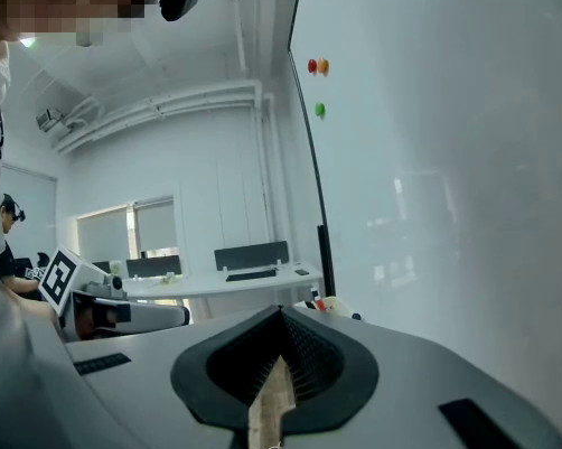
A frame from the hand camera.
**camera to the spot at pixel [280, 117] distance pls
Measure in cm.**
204.0 cm

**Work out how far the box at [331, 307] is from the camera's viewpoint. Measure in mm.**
364 mm

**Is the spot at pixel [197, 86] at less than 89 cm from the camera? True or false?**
false

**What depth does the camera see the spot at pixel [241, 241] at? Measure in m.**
1.972 m

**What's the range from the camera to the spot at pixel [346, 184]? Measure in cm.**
25.4 cm

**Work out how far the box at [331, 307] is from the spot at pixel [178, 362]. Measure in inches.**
15.1 in

